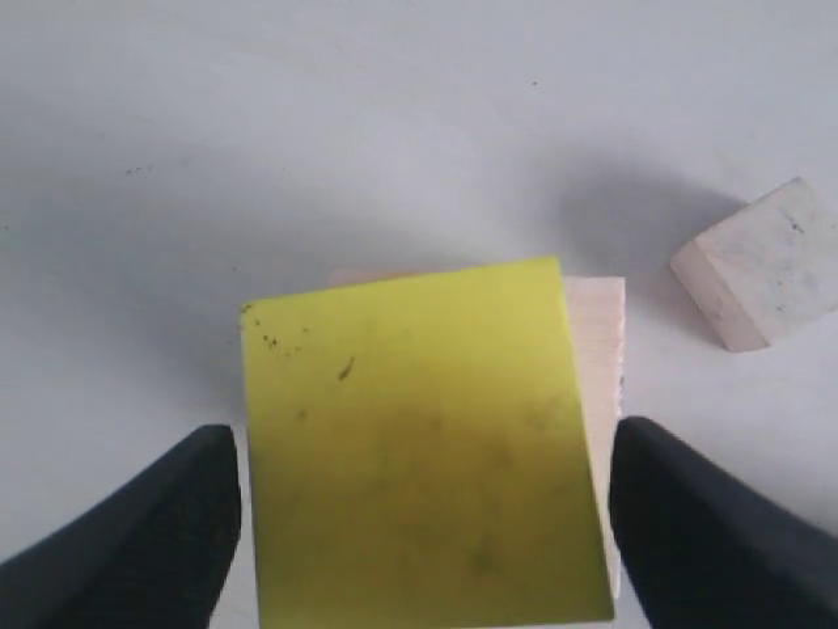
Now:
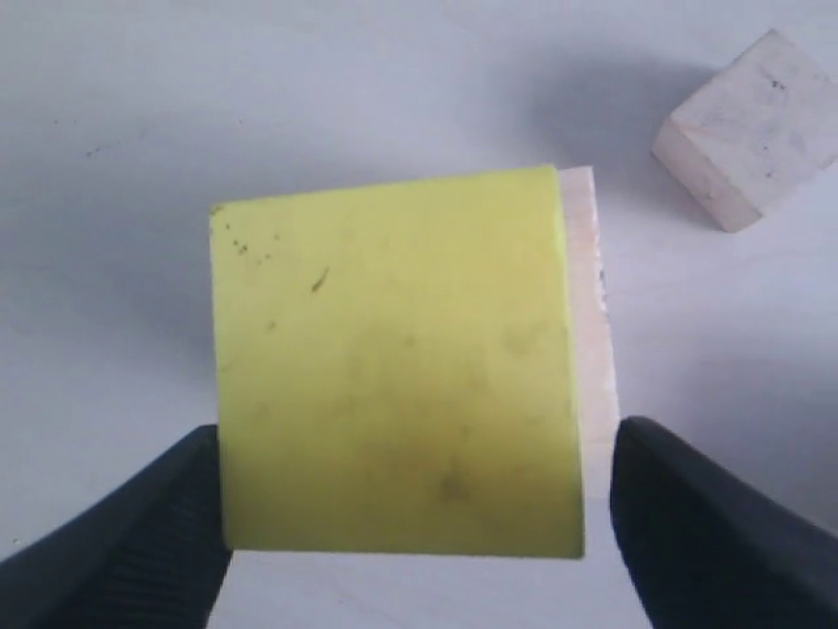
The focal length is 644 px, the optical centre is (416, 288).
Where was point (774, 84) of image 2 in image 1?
[794, 227]
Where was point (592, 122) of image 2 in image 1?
[617, 228]
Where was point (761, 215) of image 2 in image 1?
[768, 344]
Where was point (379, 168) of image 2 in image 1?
[410, 236]
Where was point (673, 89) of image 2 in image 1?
[696, 212]
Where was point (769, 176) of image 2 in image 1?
[780, 309]
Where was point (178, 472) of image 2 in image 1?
on the gripper
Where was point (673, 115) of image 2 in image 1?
[698, 239]
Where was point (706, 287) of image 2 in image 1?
[705, 401]
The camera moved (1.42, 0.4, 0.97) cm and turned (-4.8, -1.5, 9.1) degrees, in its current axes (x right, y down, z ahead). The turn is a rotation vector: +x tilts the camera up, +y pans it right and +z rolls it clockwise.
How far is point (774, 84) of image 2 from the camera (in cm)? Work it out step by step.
Match in image 1: (794, 227)
Lens distortion: small
With the camera's turn undone = (794, 227) rotated by (4.8, 1.5, -9.1) degrees = (804, 108)
Disparity in x = 804 - 774 = 30 px
Pixels from centre = 804 - 416 = 388 px
Depth = (focal length · move right - pixels from centre · move ahead) / disparity = (644 · 1.42 - 388 · 0.97) / 30 = (914.48 - 376.36) / 30 = 538.12 / 30 = 17.9 cm
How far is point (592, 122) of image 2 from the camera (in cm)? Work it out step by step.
Match in image 1: (617, 228)
Lens distortion: small
With the camera's turn undone = (617, 228) rotated by (4.8, 1.5, -9.1) degrees = (622, 139)
Disparity in x = 622 - 592 = 30 px
Pixels from centre = 622 - 416 = 206 px
Depth = (focal length · move right - pixels from centre · move ahead) / disparity = (644 · 1.42 - 206 · 0.97) / 30 = (914.48 - 199.82) / 30 = 714.66 / 30 = 23.8 cm
